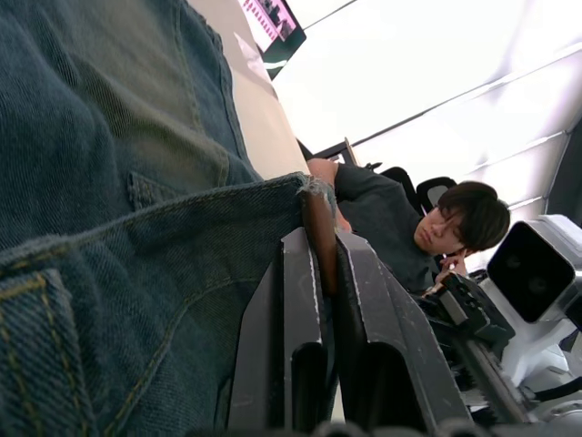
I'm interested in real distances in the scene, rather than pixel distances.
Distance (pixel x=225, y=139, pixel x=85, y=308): 9.8 inches
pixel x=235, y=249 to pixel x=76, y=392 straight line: 2.7 inches
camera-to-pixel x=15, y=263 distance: 2.4 inches
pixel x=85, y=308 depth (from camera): 2.6 inches
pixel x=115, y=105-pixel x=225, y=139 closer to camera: pixel x=115, y=105
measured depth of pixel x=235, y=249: 4.8 inches
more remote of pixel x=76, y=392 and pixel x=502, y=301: pixel x=502, y=301
